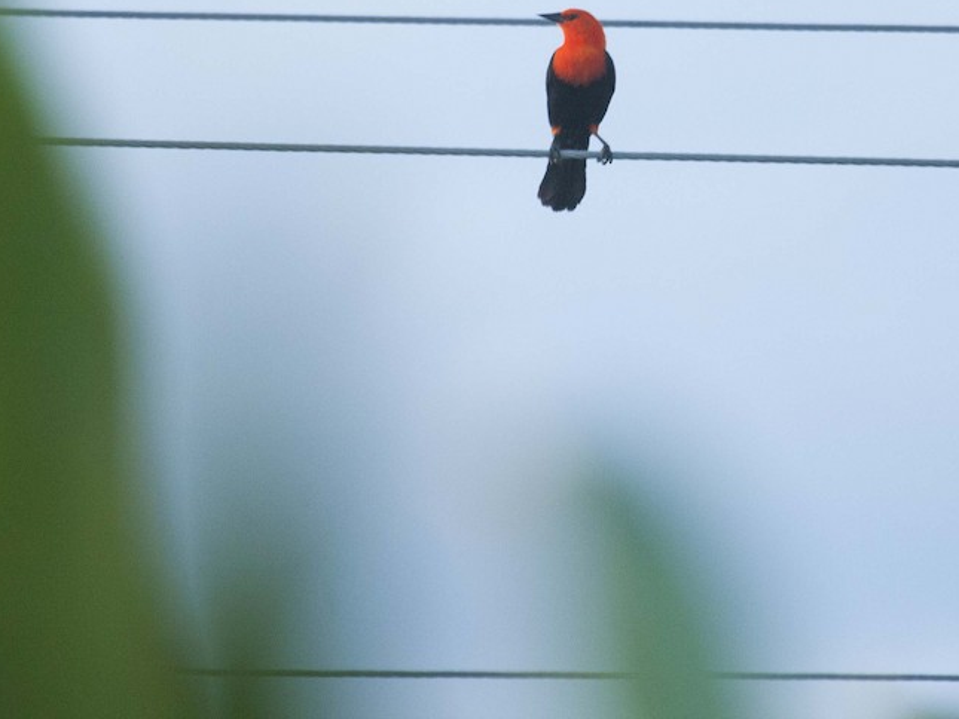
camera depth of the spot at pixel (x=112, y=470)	89.7 cm
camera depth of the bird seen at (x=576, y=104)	235.5 cm
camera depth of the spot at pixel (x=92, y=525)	89.5 cm
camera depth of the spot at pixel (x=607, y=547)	87.5 cm
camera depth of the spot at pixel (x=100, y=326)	88.3 cm
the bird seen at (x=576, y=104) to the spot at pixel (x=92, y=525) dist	148.0 cm
